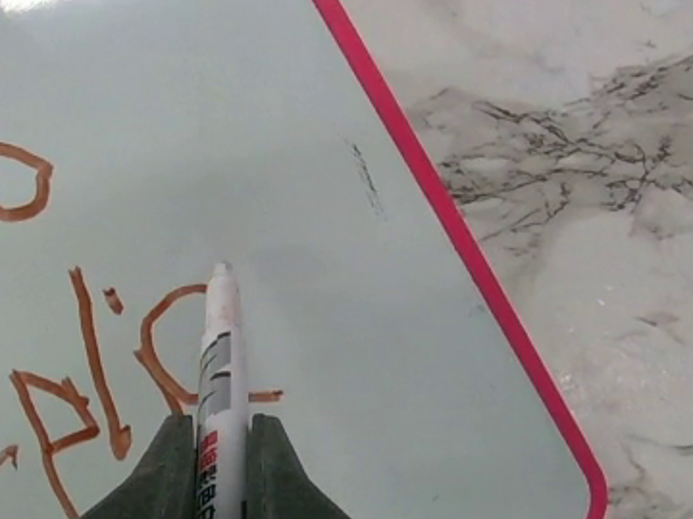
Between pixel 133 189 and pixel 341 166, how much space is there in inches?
2.18

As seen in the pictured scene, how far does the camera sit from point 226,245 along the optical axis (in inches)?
7.98

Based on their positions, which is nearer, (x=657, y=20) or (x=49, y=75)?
(x=49, y=75)

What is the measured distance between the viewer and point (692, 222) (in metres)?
0.314

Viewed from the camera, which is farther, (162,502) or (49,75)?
(49,75)

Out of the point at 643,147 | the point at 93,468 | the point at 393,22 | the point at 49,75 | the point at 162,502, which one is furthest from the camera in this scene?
the point at 393,22

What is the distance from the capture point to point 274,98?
0.198 meters

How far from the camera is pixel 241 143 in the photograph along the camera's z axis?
19.8cm

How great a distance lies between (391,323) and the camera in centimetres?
22.0

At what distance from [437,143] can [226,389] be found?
215 mm

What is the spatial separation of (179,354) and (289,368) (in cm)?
3.2

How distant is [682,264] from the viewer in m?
0.310

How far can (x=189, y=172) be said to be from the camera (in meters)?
0.196

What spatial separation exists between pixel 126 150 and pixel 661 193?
0.726 ft

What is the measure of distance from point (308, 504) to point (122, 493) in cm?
2.6

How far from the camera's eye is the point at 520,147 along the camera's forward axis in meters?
0.331

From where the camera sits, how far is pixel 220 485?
103 millimetres

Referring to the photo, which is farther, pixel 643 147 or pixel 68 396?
pixel 643 147

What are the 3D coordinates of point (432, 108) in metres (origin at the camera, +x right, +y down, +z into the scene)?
(0.036, -0.064, 0.340)

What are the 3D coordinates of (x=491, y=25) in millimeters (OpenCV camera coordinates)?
(62, -101, 349)

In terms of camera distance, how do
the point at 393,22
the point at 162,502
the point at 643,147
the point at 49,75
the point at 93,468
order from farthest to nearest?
the point at 393,22 → the point at 643,147 → the point at 93,468 → the point at 49,75 → the point at 162,502

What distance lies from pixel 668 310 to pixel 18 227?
0.240 m

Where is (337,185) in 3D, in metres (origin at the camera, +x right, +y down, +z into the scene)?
(-0.003, -0.020, 0.207)
